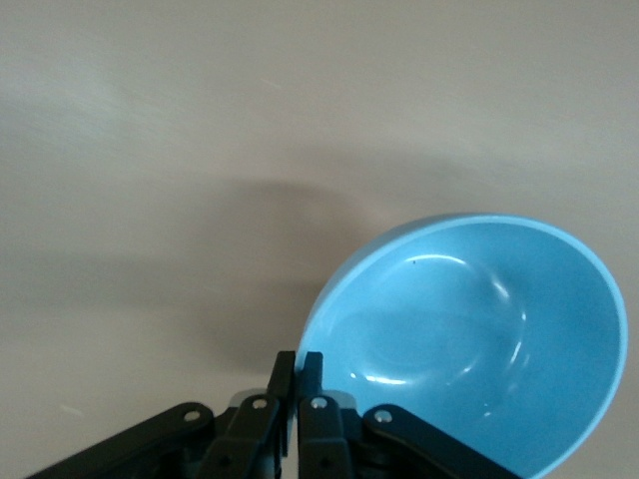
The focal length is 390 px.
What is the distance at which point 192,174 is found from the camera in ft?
0.77

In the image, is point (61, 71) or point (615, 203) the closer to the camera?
point (61, 71)

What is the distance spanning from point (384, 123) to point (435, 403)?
6.50 inches

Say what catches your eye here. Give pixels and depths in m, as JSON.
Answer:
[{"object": "bowl", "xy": [480, 344], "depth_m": 0.194}]

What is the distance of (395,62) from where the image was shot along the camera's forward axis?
23.5 cm

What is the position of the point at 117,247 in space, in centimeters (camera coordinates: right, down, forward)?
(-12.7, 0.3, 23.8)

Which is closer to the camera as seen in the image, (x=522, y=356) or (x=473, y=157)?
(x=522, y=356)

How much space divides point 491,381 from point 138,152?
0.758ft

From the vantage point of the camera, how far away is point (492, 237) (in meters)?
0.17

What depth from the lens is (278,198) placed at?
24.5 cm

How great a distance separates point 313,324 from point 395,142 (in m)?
0.15

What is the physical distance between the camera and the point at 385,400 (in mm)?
192

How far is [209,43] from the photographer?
0.22 m

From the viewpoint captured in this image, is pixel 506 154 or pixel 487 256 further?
pixel 506 154

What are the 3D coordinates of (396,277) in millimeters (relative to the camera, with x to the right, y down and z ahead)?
(35, 16, 183)

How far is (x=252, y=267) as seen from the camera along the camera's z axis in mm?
254

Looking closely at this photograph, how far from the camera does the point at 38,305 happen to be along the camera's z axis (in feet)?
0.79

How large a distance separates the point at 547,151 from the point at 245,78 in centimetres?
20.7
